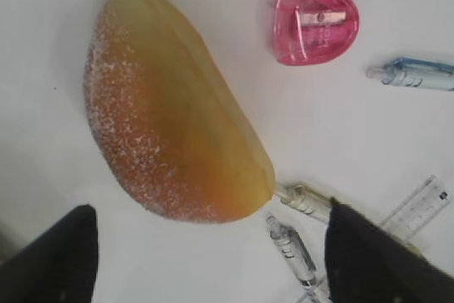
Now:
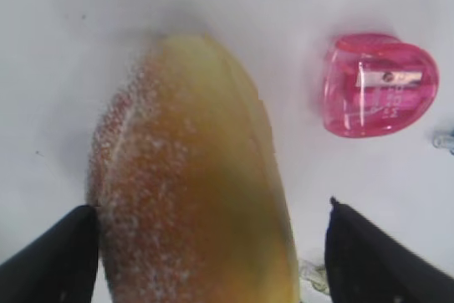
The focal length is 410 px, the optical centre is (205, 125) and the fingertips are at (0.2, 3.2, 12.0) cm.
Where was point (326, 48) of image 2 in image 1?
out of view
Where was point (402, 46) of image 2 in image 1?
out of view
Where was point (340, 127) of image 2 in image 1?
[288, 59]
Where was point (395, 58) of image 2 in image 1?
[323, 1]
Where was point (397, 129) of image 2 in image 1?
[332, 58]
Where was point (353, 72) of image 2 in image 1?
[293, 15]
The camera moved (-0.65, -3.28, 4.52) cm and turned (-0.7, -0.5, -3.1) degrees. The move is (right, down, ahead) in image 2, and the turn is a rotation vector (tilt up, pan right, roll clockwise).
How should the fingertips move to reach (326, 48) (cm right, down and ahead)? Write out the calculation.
Same point in image 1: out of view, so can't triangulate
Depth by eye ≈ 15.0 cm
Right of the camera = (x − centre x) × depth / focal length = (326 − 205) × 15.0 / 410 = 4.4 cm
Down from the camera = (y − centre y) × depth / focal length = (48 − 125) × 15.0 / 410 = -2.8 cm
Offset = (right, down, depth) − fingertips = (4.4, -2.8, 15.0) − (0.2, 3.2, 12.0) = (4.2, -6.0, 3.0) cm
Is that point where the fingertips would close? no
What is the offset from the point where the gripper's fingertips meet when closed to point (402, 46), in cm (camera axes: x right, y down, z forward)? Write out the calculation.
Same point in image 1: out of view, so can't triangulate
Depth by eye ≈ 14.2 cm
Right of the camera = (x − centre x) × depth / focal length = (402 − 205) × 14.2 / 410 = 6.8 cm
Down from the camera = (y − centre y) × depth / focal length = (46 − 125) × 14.2 / 410 = -2.7 cm
Offset = (right, down, depth) − fingertips = (6.8, -2.7, 14.2) − (0.2, 3.2, 12.0) = (6.6, -5.9, 2.2) cm
Is that point where the fingertips would close? no
